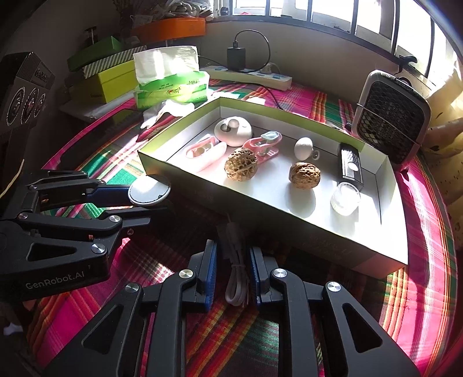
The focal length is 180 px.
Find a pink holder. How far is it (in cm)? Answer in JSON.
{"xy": [261, 146], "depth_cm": 16.8}
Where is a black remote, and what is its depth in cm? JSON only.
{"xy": [349, 168], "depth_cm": 15.1}
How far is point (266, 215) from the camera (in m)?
0.111
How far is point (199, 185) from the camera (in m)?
0.125
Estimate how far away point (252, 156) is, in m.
0.150
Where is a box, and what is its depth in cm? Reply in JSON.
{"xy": [380, 235], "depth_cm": 12.5}
